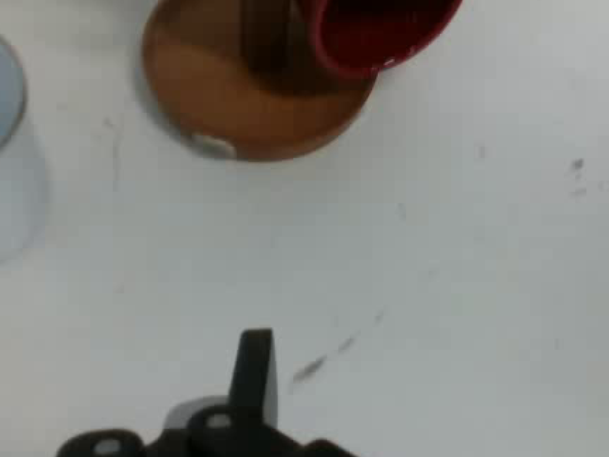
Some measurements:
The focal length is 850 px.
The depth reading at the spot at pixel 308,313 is 47.1 cm.
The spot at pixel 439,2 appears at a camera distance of 49.1 cm.
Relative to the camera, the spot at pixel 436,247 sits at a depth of 49.7 cm.
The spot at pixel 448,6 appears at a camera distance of 48.4 cm.
